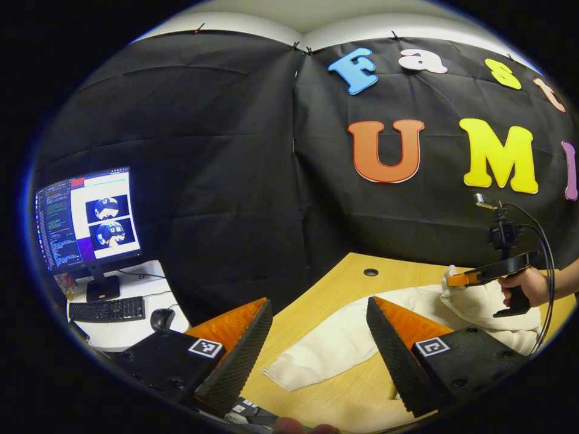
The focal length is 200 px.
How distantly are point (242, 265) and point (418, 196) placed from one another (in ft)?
2.518

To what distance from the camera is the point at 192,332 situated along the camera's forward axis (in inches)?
3.25

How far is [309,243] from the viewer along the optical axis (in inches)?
35.63

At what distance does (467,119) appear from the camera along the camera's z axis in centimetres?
37.9

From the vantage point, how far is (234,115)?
0.665m

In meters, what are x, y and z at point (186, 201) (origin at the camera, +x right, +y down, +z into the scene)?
(-0.387, -0.067, 0.641)

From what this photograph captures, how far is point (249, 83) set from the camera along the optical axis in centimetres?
65.0

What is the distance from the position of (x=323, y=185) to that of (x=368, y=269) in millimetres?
446

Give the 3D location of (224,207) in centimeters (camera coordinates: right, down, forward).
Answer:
(-25.3, -4.4, 71.9)

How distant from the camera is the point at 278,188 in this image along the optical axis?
811mm

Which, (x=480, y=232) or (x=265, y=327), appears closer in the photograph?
(x=265, y=327)

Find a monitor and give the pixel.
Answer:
(85, 220)

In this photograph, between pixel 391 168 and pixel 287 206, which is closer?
pixel 391 168

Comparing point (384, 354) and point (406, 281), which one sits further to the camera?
point (406, 281)

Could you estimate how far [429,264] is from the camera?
546mm

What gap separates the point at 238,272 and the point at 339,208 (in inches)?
21.08

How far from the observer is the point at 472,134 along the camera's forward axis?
385mm

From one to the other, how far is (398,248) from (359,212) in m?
0.233
